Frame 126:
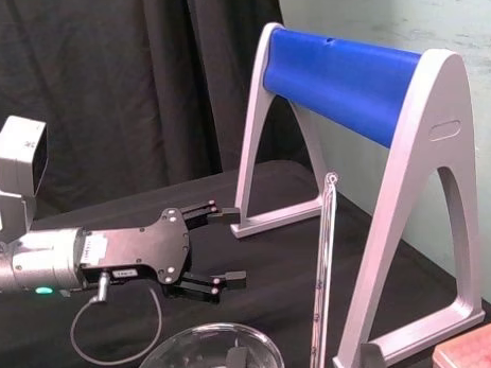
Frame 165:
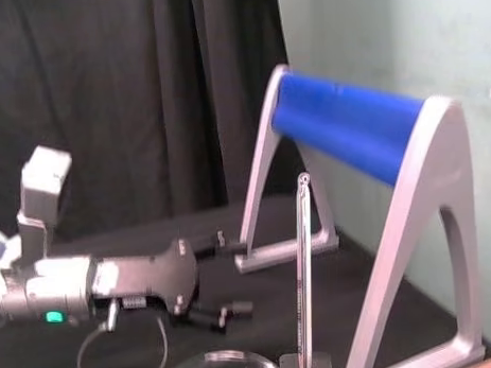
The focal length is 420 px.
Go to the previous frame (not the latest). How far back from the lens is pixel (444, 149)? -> 29.1 cm or so.
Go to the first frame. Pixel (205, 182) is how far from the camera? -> Around 78.8 cm.
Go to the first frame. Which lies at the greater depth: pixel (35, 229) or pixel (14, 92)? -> Pixel (14, 92) is farther.
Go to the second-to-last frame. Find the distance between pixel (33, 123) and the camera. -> It's about 30.5 cm away.
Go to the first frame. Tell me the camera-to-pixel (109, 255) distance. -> 38.5 cm from the camera.
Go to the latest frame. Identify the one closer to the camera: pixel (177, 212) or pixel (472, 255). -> That would be pixel (472, 255).
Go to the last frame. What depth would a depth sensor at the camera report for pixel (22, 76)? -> Approximately 120.5 cm.
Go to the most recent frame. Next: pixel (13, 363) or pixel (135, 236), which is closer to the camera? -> The nearer one is pixel (13, 363).
